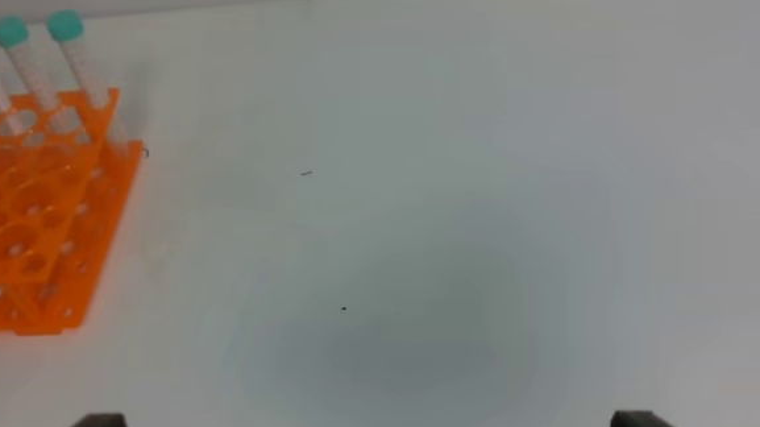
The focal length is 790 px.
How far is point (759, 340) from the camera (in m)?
0.417
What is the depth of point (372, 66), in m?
0.623
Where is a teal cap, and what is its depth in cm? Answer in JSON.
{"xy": [65, 24], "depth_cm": 49.5}
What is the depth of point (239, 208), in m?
0.537
